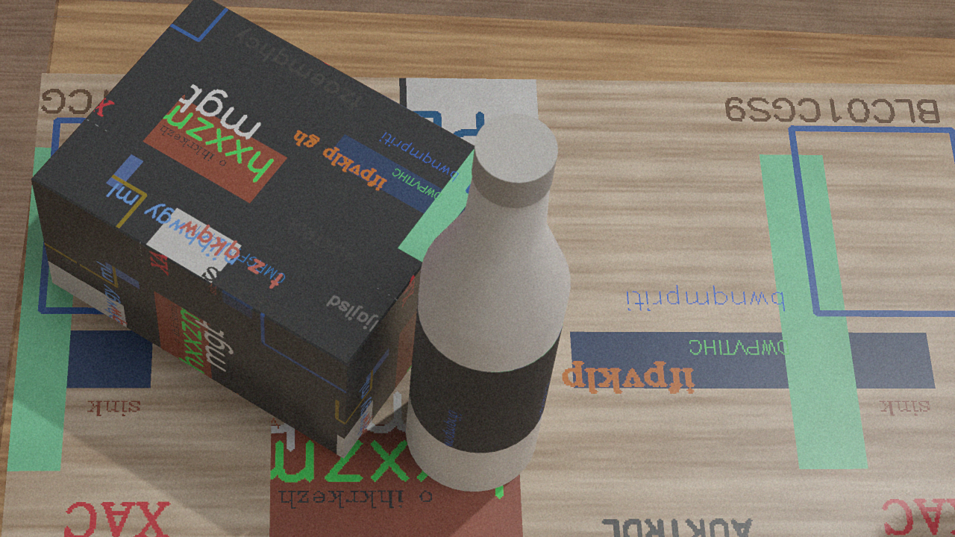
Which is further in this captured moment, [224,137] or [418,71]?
[418,71]

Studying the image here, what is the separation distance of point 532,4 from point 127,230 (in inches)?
49.37

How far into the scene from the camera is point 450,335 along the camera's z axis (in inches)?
31.87

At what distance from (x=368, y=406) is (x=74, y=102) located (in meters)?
0.229

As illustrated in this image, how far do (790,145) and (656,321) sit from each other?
0.415 ft

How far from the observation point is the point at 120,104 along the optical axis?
906 millimetres

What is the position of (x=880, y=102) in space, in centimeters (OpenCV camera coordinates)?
(20.6, -8.5, 104.9)

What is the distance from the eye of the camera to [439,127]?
2.993 feet

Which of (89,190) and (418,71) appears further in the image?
(418,71)

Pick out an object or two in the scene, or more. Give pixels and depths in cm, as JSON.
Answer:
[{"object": "bottle", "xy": [489, 315], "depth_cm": 79.5}]

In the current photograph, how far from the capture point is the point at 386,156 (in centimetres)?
90.2

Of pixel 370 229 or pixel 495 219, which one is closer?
pixel 495 219

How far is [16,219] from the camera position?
75.28 inches

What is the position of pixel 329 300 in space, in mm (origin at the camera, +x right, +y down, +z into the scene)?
(-62, 14, 863)

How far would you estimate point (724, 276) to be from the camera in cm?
99.0

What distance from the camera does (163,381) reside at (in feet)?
3.081

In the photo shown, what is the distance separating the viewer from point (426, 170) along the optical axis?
90.0cm

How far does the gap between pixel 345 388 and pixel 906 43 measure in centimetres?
38.4
